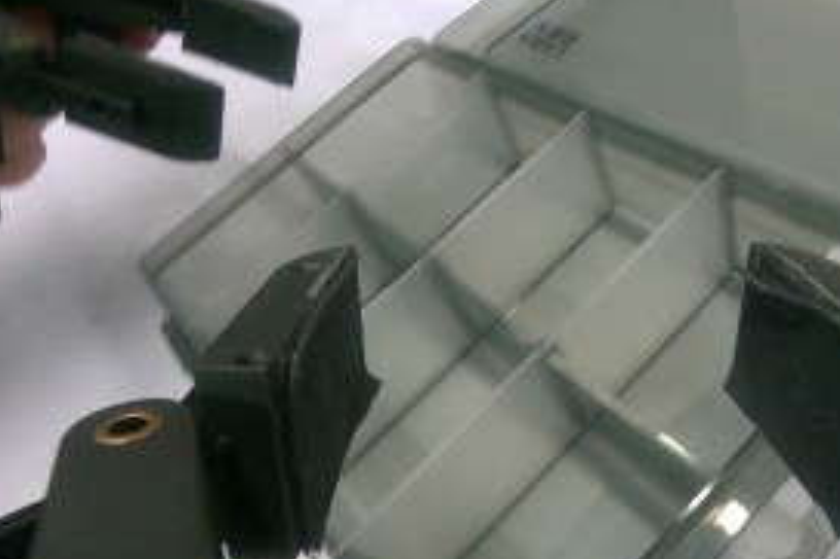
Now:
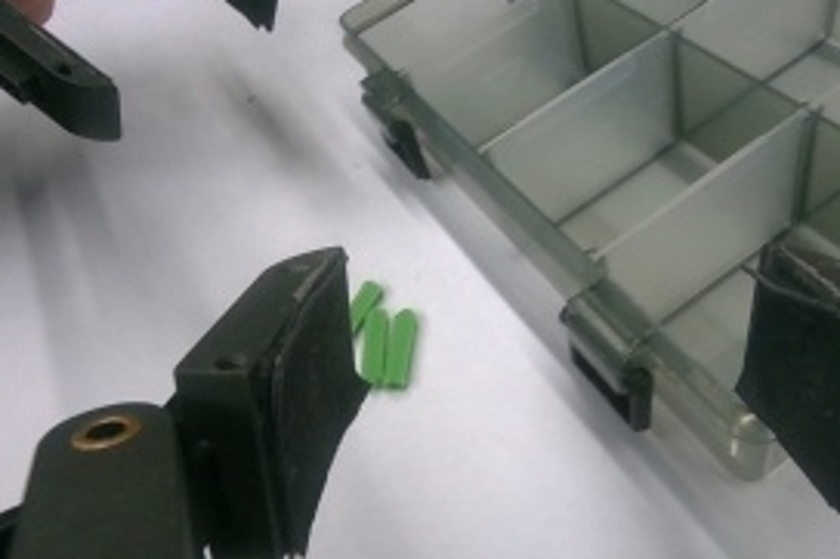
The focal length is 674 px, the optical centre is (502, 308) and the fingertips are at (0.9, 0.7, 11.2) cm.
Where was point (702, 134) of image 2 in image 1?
[496, 335]
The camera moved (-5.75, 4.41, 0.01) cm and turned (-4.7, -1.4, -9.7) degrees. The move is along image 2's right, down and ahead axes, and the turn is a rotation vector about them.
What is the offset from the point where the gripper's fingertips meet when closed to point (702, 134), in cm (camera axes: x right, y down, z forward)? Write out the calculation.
Same point in image 1: (496, 335)
Lens distortion: small
With the camera's turn undone = (496, 335) rotated by (4.7, 1.4, 9.7) degrees = (513, 280)
Shift in x = 513 - 702 = -189 px
Pixels from centre = 513 - 502 = 11 px
Depth = (focal length * move right - pixels from centre * move ahead) / shift = (674 * (-5.75) - 11 * 0.01) / (-189) = (-3875.5 - 0.11) / (-189) = -3875.61 / (-189) = 20.5 cm
Right of the camera = (x - centre x) * depth / focal length = (702 - 502) * 20.5 / 674 = 6.1 cm
Down from the camera = (y - centre y) * depth / focal length = (134 - 308) * 20.5 / 674 = -5.3 cm
From the fingertips = (right, down, depth) - fingertips = (6.1, -5.3, 20.5) - (0.9, 0.7, 11.2) = (5.2, -6.0, 9.3) cm
Is that point where the fingertips would close? no
